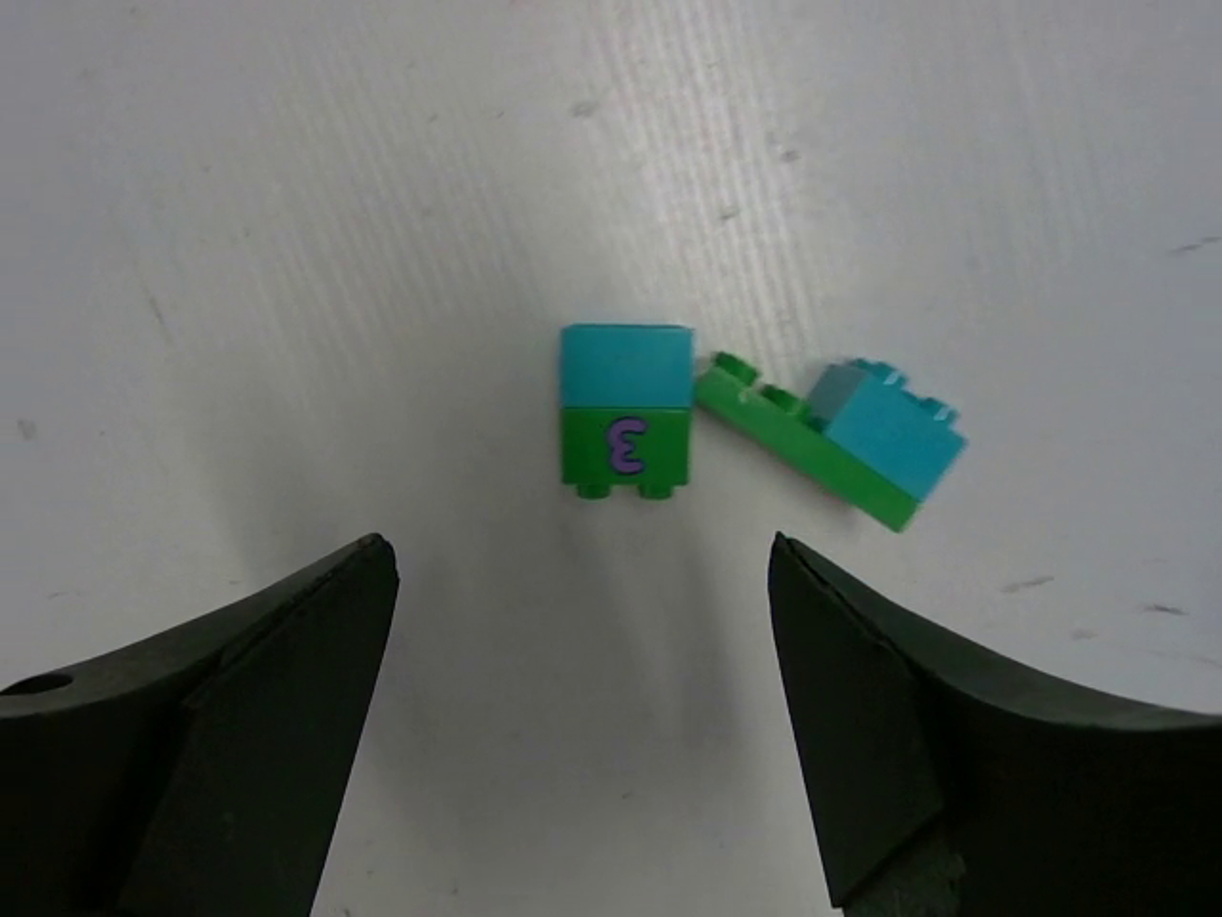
### need width of the cyan brick seen at (613,363)
Report lengths in centimeters. Tell me briefly.
Measured across, the cyan brick seen at (613,363) comes to 1.9cm.

### What's the distance to the green lego seen at (766,411) from the camera position? Report lengths in centimeters. Tell me briefly.
In camera coordinates, the green lego seen at (766,411) has a depth of 18.3cm.

### How long is the cyan brick seen at (613,363) in actual size? Report lengths in centimeters. Tell me briefly.
The overall length of the cyan brick seen at (613,363) works out to 3.2cm.

### Compute the depth of the cyan brick seen at (613,363) in camera coordinates. Report lengths in centimeters. Tell me briefly.
The cyan brick seen at (613,363) is at a depth of 17.8cm.

